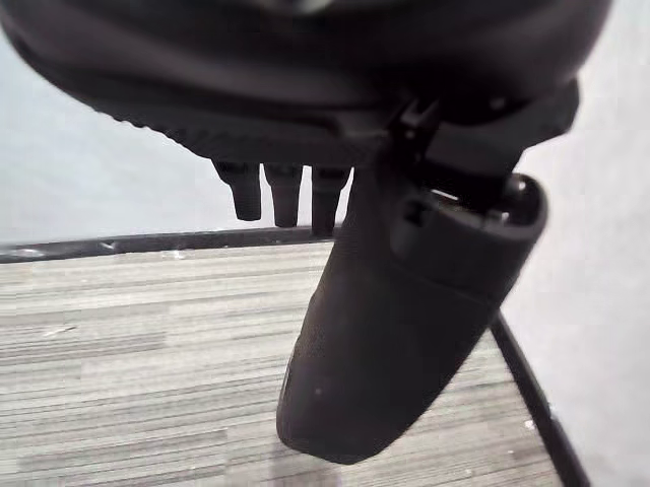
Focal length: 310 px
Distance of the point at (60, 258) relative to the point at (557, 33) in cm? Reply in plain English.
The estimated distance from the point at (60, 258) to the point at (557, 33) is 96.6 cm.
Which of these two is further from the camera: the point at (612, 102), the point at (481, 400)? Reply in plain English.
Between the point at (612, 102) and the point at (481, 400), the one lying at greater depth is the point at (481, 400).
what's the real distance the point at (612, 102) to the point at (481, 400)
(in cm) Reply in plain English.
Measured point to point, the point at (612, 102) and the point at (481, 400) are 54.8 cm apart.
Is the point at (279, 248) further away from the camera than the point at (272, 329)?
Yep.
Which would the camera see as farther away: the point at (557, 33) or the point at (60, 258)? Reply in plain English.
In terms of distance to the camera, between the point at (557, 33) and the point at (60, 258) the larger belongs to the point at (60, 258).
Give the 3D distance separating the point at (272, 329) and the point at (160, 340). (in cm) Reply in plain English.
The segment joining the point at (272, 329) and the point at (160, 340) has a length of 23.0 cm.
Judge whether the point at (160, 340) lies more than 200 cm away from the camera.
Nope.
